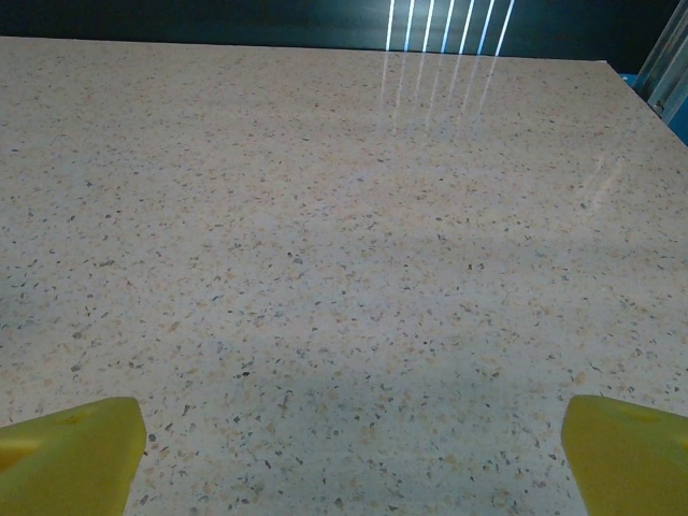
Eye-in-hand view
I'd like the distance from the camera to pixel (x=406, y=274). In cm, please. Answer in JSON.
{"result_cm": 22.9}
How far away does pixel (x=588, y=346) sit from the point where this was shot? In cm, please. Answer in JSON.
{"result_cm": 20.4}
the camera and pixel (x=79, y=145) less than 20 cm apart? Answer in JSON.
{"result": false}
So how far is pixel (x=406, y=274) from pixel (x=79, y=145)? In cm, please. Answer in JSON.
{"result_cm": 24.5}
Is pixel (x=49, y=498) out past 10 cm from the camera? Answer in JSON.
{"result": false}
Which one is closer to the lens, pixel (x=649, y=73) or pixel (x=443, y=238), in this image? Answer in JSON.
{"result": "pixel (x=443, y=238)"}
How much distance separates the camera from pixel (x=498, y=234)? In cm, please. Answer in JSON.
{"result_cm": 25.4}
